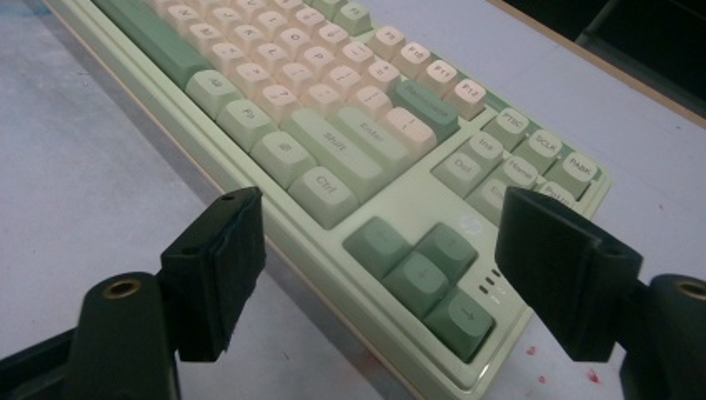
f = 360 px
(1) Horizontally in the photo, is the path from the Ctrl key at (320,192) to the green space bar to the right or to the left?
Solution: left
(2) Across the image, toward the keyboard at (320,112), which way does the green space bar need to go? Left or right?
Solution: right
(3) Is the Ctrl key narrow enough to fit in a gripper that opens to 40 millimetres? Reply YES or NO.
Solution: YES
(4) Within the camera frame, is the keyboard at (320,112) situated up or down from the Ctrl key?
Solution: up
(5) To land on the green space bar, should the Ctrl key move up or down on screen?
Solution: up
